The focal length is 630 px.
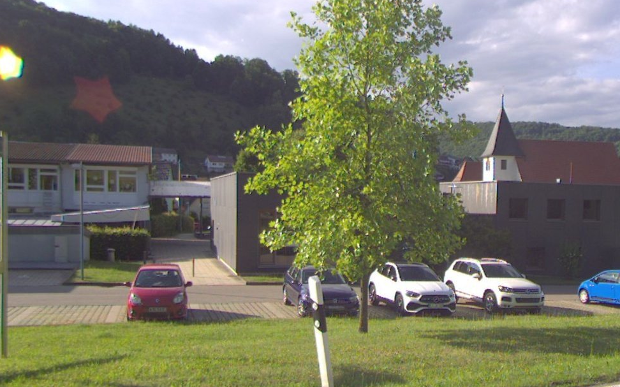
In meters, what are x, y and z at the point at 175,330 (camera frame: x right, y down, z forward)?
(-2.89, 2.85, 13.66)

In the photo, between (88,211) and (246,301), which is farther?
(88,211)

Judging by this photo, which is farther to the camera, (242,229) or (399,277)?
(242,229)

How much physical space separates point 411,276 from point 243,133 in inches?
379

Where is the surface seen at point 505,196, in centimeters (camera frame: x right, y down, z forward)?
(1117, 14, 3514)

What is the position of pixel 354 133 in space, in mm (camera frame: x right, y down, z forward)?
(942, -1189, 13122)

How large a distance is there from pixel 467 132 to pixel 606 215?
28.1 m

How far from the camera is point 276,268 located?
105ft

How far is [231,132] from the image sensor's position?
494 inches

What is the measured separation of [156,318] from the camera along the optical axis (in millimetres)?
17063

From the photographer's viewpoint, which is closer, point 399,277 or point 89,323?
point 89,323

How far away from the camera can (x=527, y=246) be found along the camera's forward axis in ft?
123

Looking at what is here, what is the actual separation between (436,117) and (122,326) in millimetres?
8489

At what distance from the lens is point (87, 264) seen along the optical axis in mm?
30075

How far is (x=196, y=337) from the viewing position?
12.3 meters

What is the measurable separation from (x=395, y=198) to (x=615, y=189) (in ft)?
97.5

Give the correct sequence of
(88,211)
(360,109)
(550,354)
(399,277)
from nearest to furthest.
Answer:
(550,354), (360,109), (399,277), (88,211)

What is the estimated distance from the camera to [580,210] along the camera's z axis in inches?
1529

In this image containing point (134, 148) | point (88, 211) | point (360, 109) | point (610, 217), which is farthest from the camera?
point (134, 148)

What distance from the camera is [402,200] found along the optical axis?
12132mm

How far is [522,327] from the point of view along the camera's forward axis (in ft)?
38.1

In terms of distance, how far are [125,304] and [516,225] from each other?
80.8ft

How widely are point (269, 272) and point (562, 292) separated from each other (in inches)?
530
